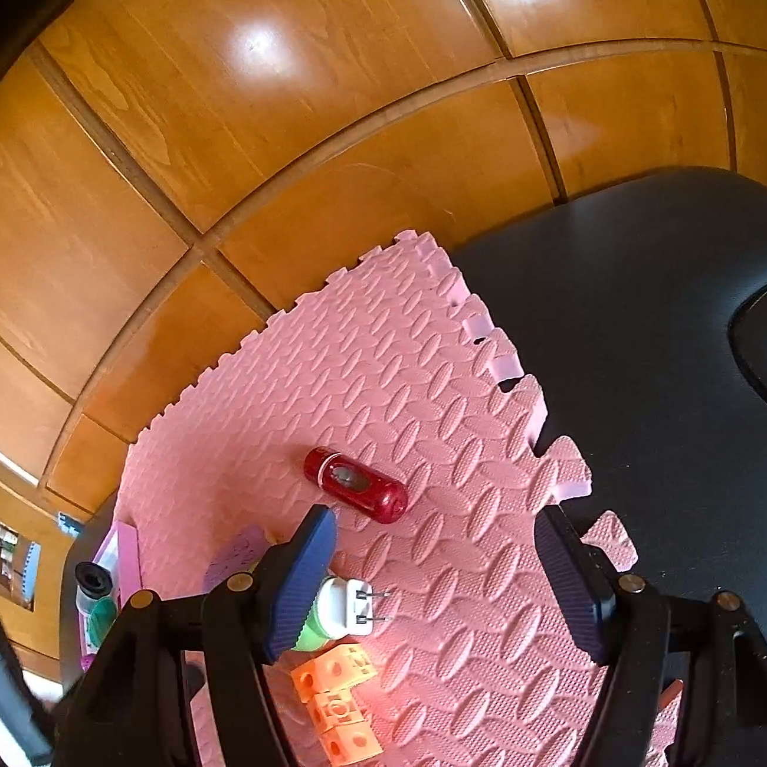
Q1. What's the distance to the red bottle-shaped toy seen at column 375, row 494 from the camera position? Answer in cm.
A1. 17.9cm

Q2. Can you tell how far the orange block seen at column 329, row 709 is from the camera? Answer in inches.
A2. 4.8in

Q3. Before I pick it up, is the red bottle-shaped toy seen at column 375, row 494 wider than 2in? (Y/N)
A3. N

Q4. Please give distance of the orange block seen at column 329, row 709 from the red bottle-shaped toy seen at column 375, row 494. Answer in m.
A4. 0.115m

